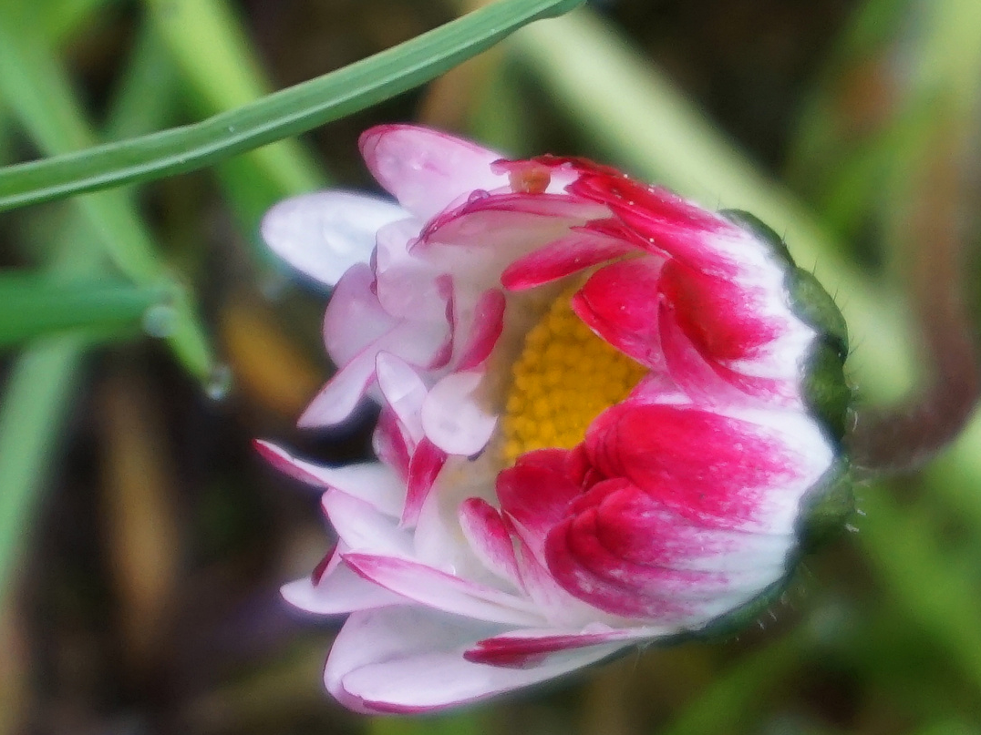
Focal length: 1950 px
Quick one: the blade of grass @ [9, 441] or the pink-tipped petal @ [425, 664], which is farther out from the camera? blade of grass
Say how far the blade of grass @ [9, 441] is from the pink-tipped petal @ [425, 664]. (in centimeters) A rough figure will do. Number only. 3
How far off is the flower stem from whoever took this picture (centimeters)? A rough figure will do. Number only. 9
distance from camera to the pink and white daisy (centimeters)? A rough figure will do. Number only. 6
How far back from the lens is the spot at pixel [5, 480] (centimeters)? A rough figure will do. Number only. 8
